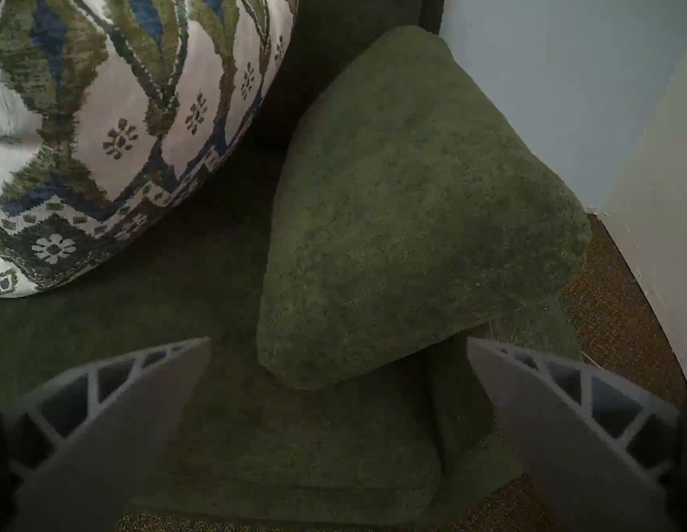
Depth to the point at (428, 343), please. In inches, please. Roughly is fine. Tell me briefly. Relative to the camera, the point at (428, 343) sits at a depth of 12 in.
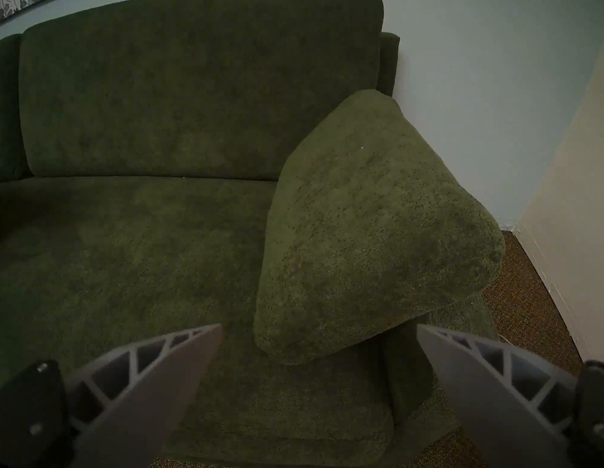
Depth to the point at (147, 77), please. In inches, please. Roughly is fine. Tell me briefly. Relative to the camera, the point at (147, 77) sits at a depth of 25 in.
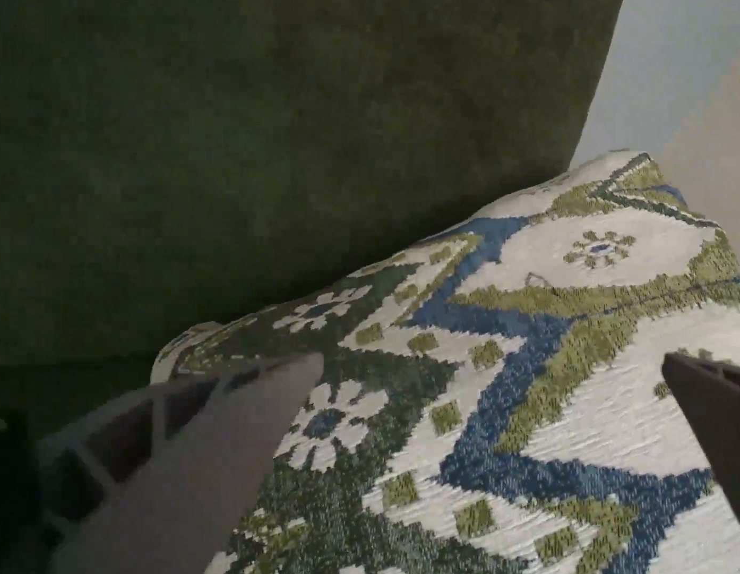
Depth to the point at (456, 145), please. In inches, please. Roughly is fine. Tell me briefly. Relative to the camera, the point at (456, 145) sits at a depth of 17 in.
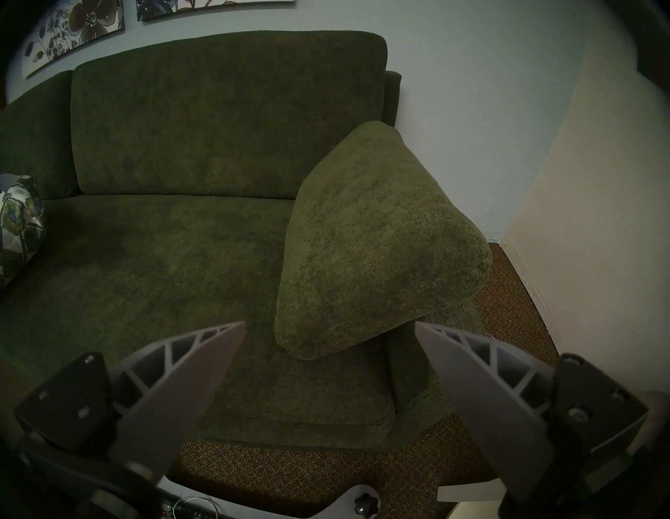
Depth to the point at (455, 201), please. In inches, please. Roughly is fine. Tell me briefly. Relative to the camera, the point at (455, 201) sits at a depth of 50 in.
